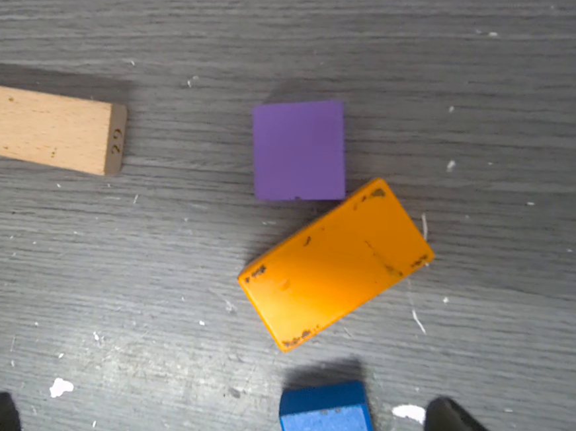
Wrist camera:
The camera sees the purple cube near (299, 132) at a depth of 14 centimeters.
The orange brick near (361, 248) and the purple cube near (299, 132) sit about 4 centimeters from each other.
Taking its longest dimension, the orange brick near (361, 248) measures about 6 centimeters.
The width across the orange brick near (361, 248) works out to 3 centimeters.
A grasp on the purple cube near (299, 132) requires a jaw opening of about 3 centimeters.
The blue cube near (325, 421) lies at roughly 15 centimeters from the camera.
